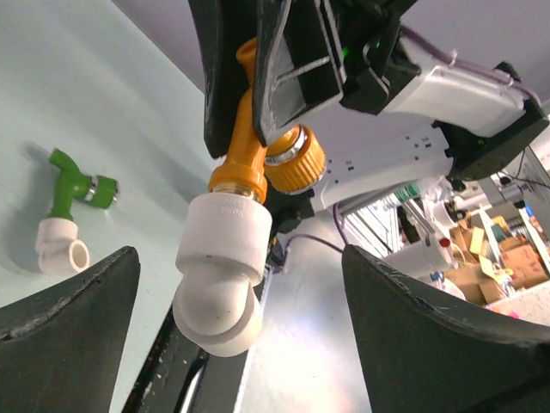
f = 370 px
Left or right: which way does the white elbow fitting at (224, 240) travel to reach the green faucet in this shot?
left
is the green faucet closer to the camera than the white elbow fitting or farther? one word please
farther
